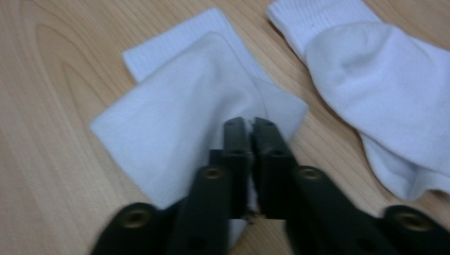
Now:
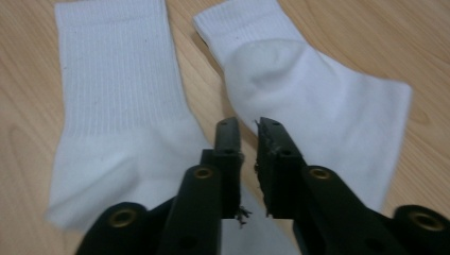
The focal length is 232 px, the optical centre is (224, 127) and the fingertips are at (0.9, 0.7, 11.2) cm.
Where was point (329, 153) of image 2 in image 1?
[433, 141]
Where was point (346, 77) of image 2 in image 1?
[442, 59]
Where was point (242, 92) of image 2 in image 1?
[332, 78]
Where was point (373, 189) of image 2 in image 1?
out of view
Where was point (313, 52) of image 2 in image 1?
[402, 34]
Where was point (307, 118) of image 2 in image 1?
[402, 104]
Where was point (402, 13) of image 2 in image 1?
out of view
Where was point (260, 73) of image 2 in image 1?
[351, 57]
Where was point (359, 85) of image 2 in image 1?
out of view
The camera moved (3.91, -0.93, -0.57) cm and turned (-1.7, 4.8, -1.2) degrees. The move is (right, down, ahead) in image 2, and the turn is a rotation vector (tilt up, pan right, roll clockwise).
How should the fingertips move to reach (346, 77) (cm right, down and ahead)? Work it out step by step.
Same point in image 1: (442, 59)
Lens distortion: small
Corrected for the turn = (442, 59) rotated by (1.7, -4.8, 1.2) degrees = (411, 61)
Shift in x = 411 − 346 = 65 px
Pixels from centre = 411 − 224 = 187 px
Depth = (focal length × move right − pixels from centre × move ahead) ÷ shift = (232 × 3.91 − 187 × (-0.57)) ÷ 65 = (907.12 − (-106.59)) ÷ 65 = 1013.71 ÷ 65 = 15.6 cm
Right of the camera = (x − centre x) × depth ÷ focal length = (346 − 224) × 15.6 ÷ 232 = 8.2 cm
Down from the camera = (y − centre y) × depth ÷ focal length = (77 − 127) × 15.6 ÷ 232 = -3.4 cm
Offset = (right, down, depth) − fingertips = (8.2, -3.4, 15.6) − (0.9, 0.7, 11.2) = (7.3, -4.1, 4.4) cm
Would the fingertips close on that exact spot? no
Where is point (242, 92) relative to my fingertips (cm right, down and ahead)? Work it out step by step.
Same point in image 1: (332, 78)
Lens distortion: small
Corrected for the turn = (332, 78) rotated by (1.7, -4.8, 1.2) degrees = (311, 75)
Shift in x = 311 − 242 = 69 px
Pixels from centre = 311 − 224 = 87 px
Depth = (focal length × move right − pixels from centre × move ahead) ÷ shift = (232 × 3.91 − 87 × (-0.57)) ÷ 69 = (907.12 − (-49.59)) ÷ 69 = 956.71 ÷ 69 = 13.9 cm
Right of the camera = (x − centre x) × depth ÷ focal length = (242 − 224) × 13.9 ÷ 232 = 1.1 cm
Down from the camera = (y − centre y) × depth ÷ focal length = (92 − 127) × 13.9 ÷ 232 = -2.1 cm
Offset = (right, down, depth) − fingertips = (1.1, -2.1, 13.9) − (0.9, 0.7, 11.2) = (0.2, -2.8, 2.7) cm
Would the fingertips close on that exact spot? no
